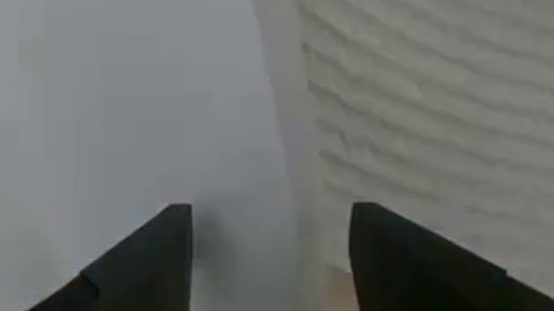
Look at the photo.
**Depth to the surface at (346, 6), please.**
Somewhere near 11.7 centimetres.

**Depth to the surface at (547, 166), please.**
Somewhere near 12.5 centimetres.

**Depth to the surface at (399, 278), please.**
Somewhere near 8.6 centimetres.

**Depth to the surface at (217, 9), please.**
Somewhere near 11.7 centimetres.

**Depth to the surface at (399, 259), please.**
Somewhere near 8.6 centimetres.

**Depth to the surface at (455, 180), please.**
Somewhere near 12.6 centimetres.

